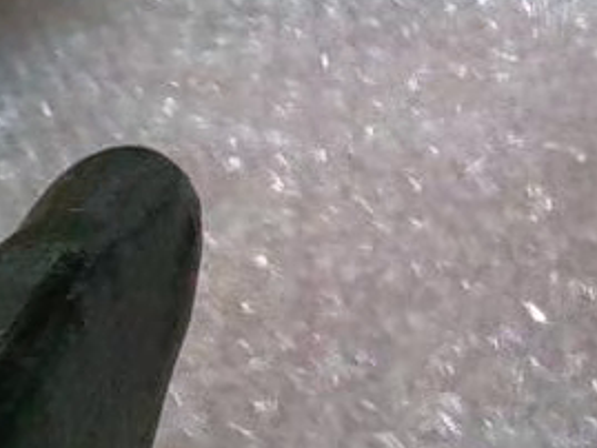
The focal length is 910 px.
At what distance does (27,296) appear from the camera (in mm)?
76

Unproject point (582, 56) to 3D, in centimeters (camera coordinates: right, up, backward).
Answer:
(6.5, 3.8, -19.6)

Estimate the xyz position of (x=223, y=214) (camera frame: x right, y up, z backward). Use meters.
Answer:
(-0.015, 0.002, -0.184)

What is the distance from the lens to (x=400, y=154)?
18.6 cm

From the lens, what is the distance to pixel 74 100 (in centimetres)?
21.7

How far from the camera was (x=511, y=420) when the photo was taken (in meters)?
0.141

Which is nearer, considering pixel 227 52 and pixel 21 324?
pixel 21 324

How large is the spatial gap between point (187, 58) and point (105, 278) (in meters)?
0.148

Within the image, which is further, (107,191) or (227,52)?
(227,52)

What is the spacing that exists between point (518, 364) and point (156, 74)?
117 millimetres

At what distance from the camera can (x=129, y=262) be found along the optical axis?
3.39 inches

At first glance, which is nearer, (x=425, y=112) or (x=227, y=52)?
(x=425, y=112)

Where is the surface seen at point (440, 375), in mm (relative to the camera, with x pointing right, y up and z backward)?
(24, -25, -149)

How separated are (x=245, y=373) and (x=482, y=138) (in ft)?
0.228

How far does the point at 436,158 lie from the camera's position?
0.183 metres

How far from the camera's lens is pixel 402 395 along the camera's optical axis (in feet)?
0.486

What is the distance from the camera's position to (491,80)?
19.6 cm

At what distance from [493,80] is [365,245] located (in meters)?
0.054

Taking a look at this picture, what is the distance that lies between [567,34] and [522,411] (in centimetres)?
10.0

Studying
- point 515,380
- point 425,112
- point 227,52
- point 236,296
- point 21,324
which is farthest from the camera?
point 227,52

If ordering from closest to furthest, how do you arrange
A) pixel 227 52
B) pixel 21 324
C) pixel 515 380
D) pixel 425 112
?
pixel 21 324 → pixel 515 380 → pixel 425 112 → pixel 227 52

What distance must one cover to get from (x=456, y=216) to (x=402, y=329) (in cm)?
2.7

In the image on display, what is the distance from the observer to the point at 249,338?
16.1 cm
